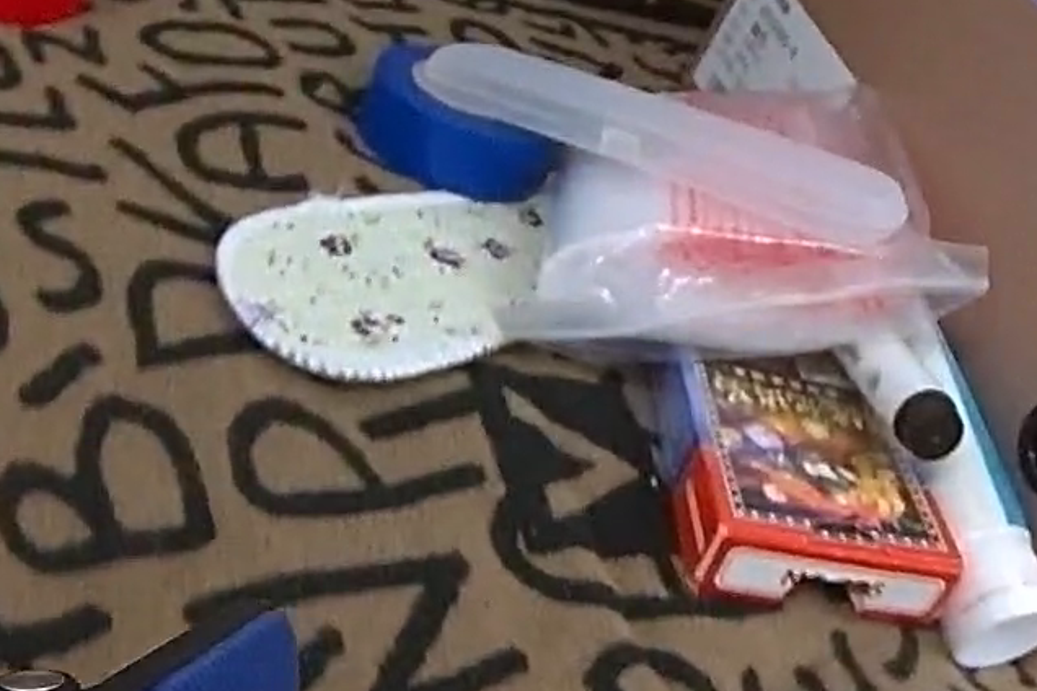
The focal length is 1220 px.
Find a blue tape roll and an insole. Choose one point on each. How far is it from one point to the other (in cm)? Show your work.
Blue tape roll: at (442, 124), depth ≈ 31.5 cm
Insole: at (361, 287), depth ≈ 27.3 cm
Offset across the image ≈ 4.5 cm
Depth offset = 31.5 - 27.3 = 4.2 cm
Total distance = sqrt(offset across the image^2 + depth offset^2) = sqrt(4.5^2 + 4.2^2) = 6.2 cm
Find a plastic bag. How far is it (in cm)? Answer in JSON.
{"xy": [736, 255], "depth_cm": 28.4}
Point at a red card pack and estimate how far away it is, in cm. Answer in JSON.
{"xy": [809, 483], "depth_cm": 26.9}
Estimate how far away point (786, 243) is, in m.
0.28
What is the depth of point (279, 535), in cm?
21.7
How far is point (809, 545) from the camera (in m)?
0.25
